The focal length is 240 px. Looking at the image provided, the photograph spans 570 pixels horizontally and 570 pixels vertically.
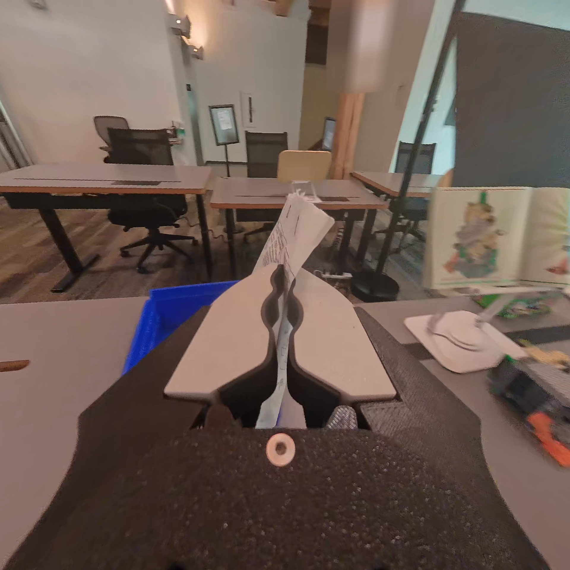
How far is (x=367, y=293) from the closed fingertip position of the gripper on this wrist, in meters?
1.808

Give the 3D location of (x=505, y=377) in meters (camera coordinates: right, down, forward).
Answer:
(0.401, 0.168, 0.435)

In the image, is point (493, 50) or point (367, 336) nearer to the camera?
point (367, 336)

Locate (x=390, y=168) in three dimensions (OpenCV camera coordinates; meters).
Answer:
(2.011, -2.221, 4.570)

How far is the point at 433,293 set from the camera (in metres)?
1.981

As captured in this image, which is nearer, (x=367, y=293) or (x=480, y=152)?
(x=480, y=152)

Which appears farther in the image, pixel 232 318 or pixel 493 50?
pixel 493 50

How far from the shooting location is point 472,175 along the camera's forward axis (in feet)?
1.355

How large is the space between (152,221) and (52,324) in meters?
1.642

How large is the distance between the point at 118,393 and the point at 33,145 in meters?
5.364

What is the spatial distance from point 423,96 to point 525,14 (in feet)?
4.671

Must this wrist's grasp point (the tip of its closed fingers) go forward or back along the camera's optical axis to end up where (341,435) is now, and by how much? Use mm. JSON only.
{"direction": "back", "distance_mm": 92}

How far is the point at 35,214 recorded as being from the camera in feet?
9.510

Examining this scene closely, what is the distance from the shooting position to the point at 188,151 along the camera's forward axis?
396.2 cm

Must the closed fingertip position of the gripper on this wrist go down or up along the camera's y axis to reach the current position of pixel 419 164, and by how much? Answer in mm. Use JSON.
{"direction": "up", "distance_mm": 1287}

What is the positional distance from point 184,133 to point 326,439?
15.116 ft

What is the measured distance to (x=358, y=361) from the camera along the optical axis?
0.073m

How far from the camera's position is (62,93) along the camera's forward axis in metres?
3.218

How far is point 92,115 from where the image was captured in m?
3.395

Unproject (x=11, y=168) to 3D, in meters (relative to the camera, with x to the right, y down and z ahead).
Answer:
(-3.954, -1.682, 3.460)

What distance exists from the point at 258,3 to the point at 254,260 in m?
5.962

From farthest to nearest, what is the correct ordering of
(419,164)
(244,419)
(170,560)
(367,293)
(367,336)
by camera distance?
(419,164) > (367,293) > (244,419) > (367,336) > (170,560)

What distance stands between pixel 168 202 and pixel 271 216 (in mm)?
654

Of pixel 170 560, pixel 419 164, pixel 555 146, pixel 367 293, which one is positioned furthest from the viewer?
pixel 419 164

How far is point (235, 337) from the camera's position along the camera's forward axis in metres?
0.080

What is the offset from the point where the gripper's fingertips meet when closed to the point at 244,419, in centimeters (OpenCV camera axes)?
(-5.5, 19.8, 19.2)

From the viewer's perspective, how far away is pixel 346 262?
2329mm
